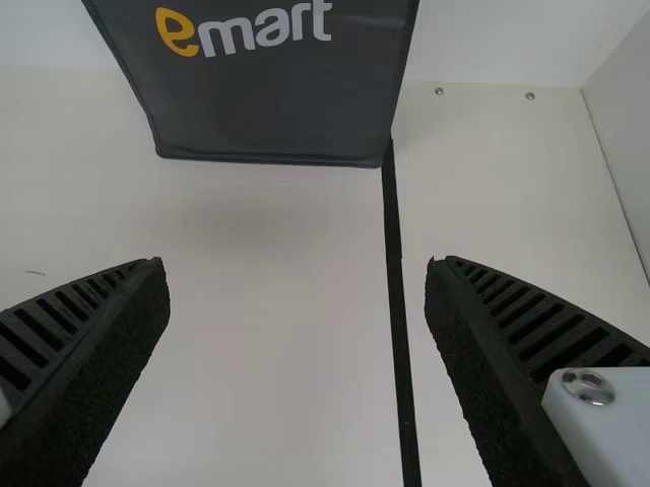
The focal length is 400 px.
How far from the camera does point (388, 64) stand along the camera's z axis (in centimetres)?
38.7

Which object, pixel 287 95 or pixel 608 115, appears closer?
pixel 287 95

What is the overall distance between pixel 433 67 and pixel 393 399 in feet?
1.51

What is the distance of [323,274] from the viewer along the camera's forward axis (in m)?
0.46

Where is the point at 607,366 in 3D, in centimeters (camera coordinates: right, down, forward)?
(7.0, 3.1, 9.8)

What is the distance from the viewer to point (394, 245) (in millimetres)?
479

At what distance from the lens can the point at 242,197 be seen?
1.620 ft

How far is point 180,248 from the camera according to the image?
0.46 m

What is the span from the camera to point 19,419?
3.39 inches

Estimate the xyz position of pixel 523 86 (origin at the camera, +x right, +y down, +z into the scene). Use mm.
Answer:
(305, -241, 610)

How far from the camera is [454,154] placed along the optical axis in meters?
0.55

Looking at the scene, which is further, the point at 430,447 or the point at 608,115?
the point at 608,115

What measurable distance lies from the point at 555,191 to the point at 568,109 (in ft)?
0.53

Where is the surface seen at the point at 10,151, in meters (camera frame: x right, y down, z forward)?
(-0.403, -0.117, 0.505)

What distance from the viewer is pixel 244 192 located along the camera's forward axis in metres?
0.50

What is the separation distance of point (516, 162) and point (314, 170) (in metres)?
0.28

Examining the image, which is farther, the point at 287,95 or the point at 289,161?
the point at 289,161

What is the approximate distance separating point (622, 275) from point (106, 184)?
2.123ft

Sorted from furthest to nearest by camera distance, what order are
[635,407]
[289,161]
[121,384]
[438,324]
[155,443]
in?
1. [289,161]
2. [155,443]
3. [438,324]
4. [121,384]
5. [635,407]

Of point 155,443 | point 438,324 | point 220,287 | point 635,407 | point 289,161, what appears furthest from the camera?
point 289,161

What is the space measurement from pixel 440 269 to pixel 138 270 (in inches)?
4.45

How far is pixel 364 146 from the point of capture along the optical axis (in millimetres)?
490

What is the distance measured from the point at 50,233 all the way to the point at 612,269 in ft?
2.22
